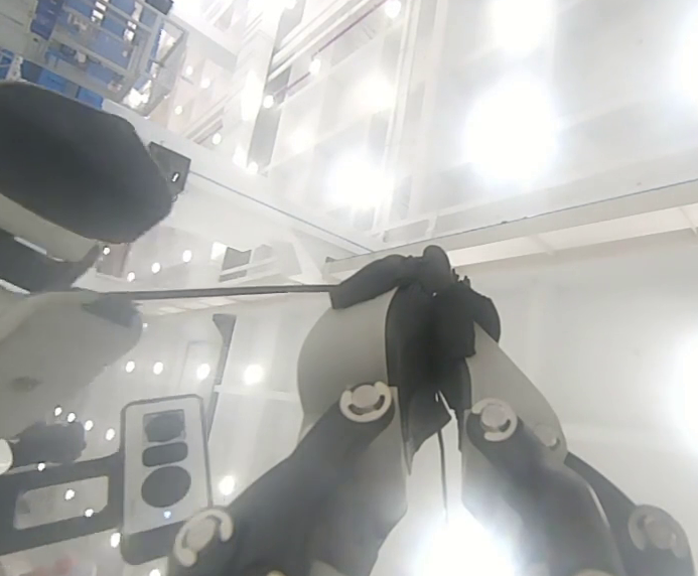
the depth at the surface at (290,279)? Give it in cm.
914.9
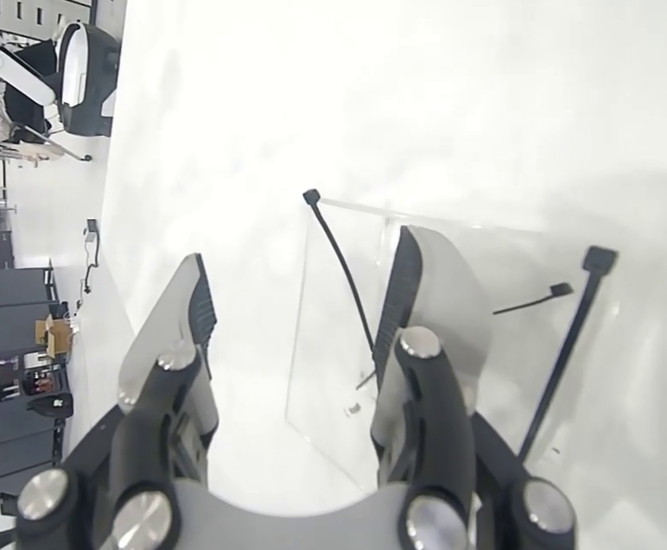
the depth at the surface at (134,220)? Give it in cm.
40.1
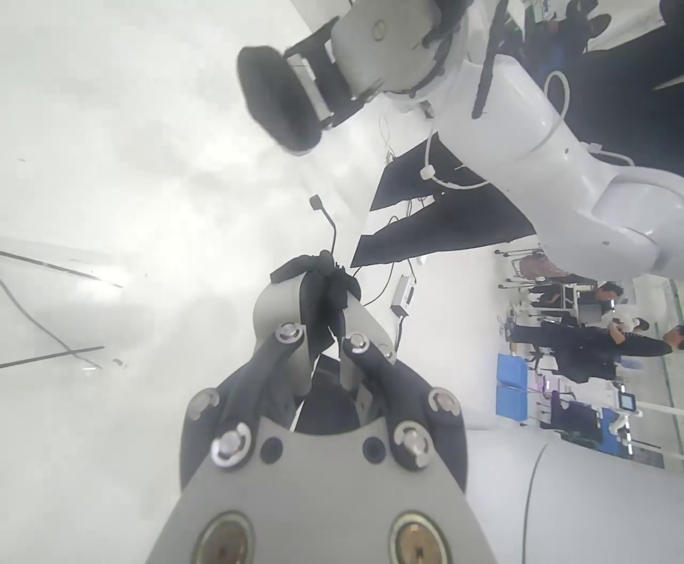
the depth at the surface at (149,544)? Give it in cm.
20.9
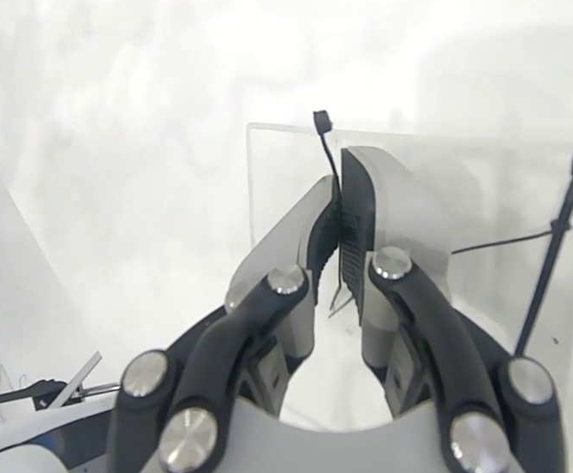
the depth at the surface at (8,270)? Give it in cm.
324.1
